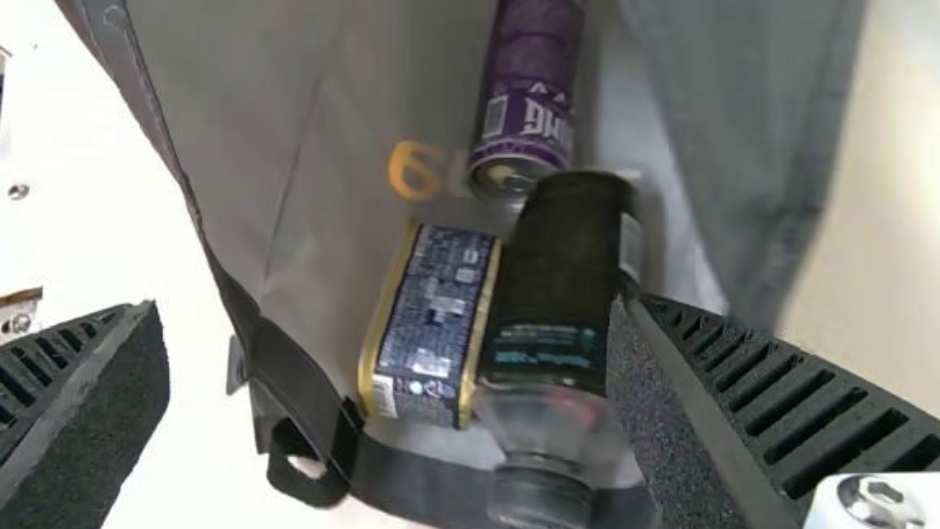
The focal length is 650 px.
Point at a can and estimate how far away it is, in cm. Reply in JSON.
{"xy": [525, 128], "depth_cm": 32.7}
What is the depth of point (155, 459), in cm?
33.8
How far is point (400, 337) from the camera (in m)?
0.284
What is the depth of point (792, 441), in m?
0.076
